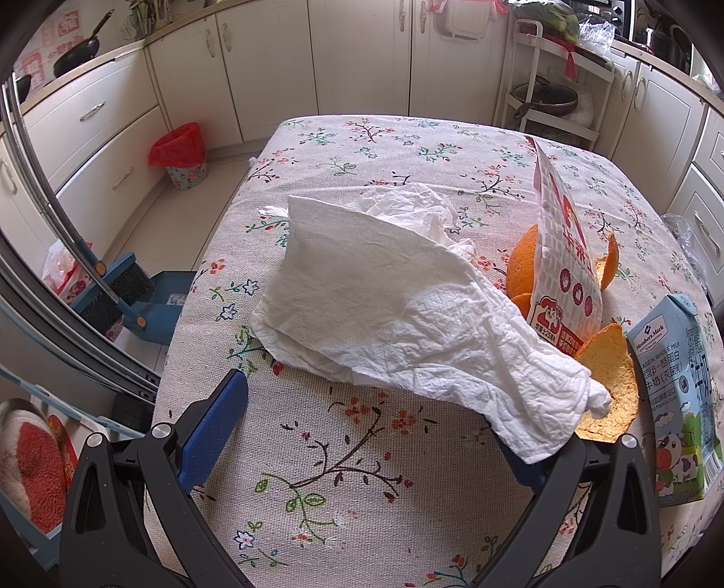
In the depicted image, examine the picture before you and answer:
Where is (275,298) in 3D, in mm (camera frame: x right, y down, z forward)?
(-42, 2, 133)

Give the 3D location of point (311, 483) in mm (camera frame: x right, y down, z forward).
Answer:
(-19, 73, 89)

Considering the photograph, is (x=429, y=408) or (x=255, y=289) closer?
(x=429, y=408)

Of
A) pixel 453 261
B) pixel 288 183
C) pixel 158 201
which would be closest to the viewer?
pixel 453 261

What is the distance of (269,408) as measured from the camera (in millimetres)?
107

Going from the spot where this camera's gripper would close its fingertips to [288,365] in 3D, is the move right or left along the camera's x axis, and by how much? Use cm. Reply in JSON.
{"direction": "left", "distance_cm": 3.2}

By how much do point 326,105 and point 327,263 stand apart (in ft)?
3.693

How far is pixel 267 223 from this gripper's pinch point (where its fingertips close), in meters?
0.110

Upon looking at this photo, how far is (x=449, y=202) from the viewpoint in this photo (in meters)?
0.163

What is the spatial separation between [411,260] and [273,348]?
7.2 centimetres

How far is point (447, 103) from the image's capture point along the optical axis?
0.890 meters

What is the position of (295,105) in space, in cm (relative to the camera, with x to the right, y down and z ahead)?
(-26.7, -78.1, 93.8)

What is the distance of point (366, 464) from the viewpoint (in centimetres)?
9.4

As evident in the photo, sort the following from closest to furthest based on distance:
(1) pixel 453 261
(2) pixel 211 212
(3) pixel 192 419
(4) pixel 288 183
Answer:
(3) pixel 192 419
(1) pixel 453 261
(4) pixel 288 183
(2) pixel 211 212

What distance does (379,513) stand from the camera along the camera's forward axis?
0.081 m

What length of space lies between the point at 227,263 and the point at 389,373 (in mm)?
116

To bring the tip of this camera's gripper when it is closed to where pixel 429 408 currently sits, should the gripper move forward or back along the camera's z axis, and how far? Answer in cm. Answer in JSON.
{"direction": "back", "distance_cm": 2.4}

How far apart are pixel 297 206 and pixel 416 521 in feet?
0.460

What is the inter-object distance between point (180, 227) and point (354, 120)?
88.6 cm

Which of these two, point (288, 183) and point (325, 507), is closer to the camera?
point (325, 507)

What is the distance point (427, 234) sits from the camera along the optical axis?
127 millimetres

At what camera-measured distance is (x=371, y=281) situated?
0.111m

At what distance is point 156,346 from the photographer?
0.586 metres

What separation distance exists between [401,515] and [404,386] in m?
0.053

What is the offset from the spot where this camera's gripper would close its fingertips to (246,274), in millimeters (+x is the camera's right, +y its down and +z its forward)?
(-64, -46, 17)

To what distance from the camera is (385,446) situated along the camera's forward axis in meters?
0.098

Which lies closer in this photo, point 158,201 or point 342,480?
point 342,480
